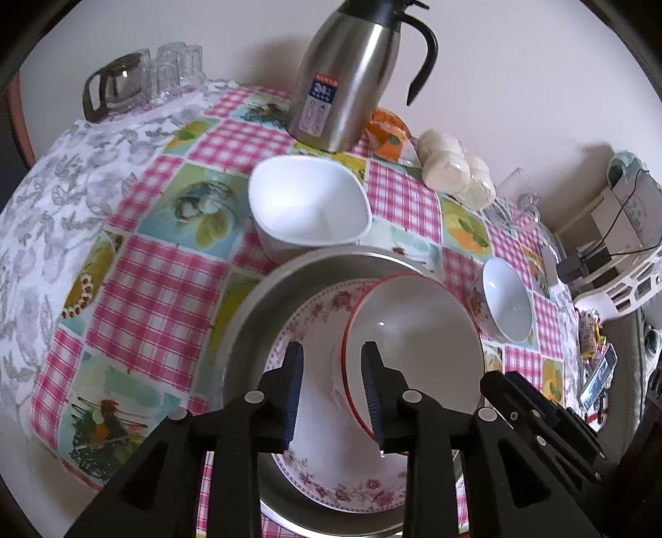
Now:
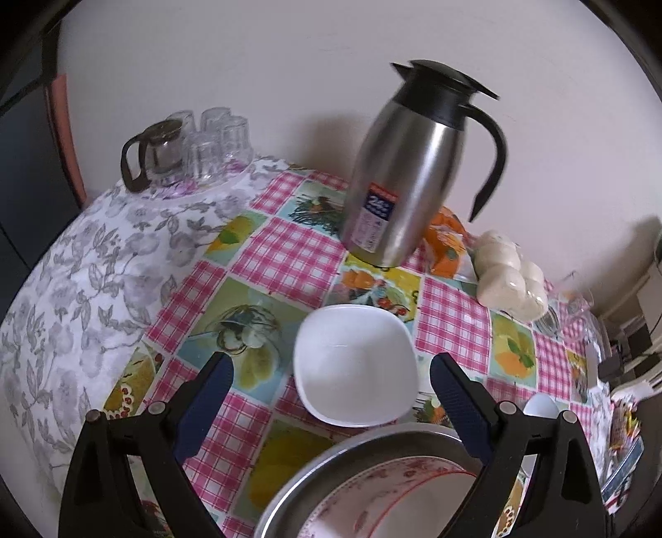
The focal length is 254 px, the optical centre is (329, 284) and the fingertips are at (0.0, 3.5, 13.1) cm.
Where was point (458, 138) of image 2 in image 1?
[393, 37]
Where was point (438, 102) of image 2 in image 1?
[377, 9]
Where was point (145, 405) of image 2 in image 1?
[104, 287]
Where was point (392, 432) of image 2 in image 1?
[347, 252]
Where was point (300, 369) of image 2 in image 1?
[258, 208]
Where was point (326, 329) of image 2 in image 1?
[279, 179]
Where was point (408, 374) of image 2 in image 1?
[361, 216]
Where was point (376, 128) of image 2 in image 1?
[320, 33]
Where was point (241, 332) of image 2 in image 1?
[198, 202]
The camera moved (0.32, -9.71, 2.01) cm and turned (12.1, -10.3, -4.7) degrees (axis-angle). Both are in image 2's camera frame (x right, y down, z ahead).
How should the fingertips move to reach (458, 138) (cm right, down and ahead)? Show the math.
Same point in image 1: (393, 37)
Lens distortion: too large to triangulate
Estimated depth ≈ 22.0 cm
Right of the camera ≈ 14.2 cm
Down from the camera ≈ -16.1 cm
From the fingertips = (right, down, depth) − fingertips = (14.2, -16.1, 22.0) − (0.0, 3.5, 13.1) = (14.2, -19.6, 8.9) cm
If I closed now, would that point be between the fingertips? no
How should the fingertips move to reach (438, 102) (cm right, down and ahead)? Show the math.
Same point in image 1: (377, 9)
Lens distortion: too large to triangulate
Estimated depth ≈ 18.9 cm
Right of the camera ≈ 10.9 cm
Down from the camera ≈ -18.2 cm
From the fingertips = (right, down, depth) − fingertips = (10.9, -18.2, 18.9) − (0.0, 3.5, 13.1) = (10.9, -21.7, 5.8) cm
If I closed now, would that point be between the fingertips? no
